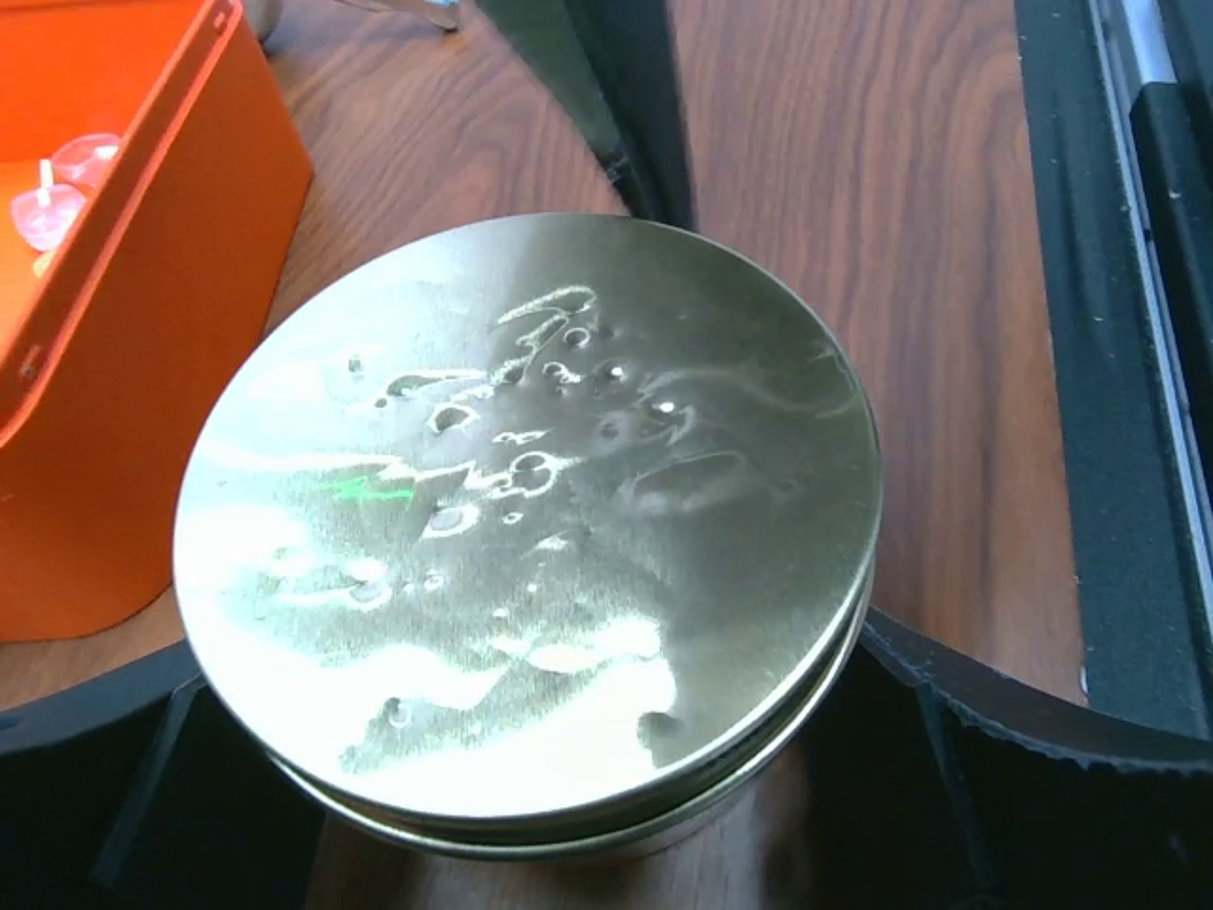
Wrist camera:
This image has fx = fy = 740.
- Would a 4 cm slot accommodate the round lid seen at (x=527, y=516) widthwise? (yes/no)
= No.
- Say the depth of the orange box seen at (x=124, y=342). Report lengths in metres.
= 0.152
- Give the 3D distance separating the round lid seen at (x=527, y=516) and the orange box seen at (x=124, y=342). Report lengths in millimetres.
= 120
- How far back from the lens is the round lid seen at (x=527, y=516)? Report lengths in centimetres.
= 8.1
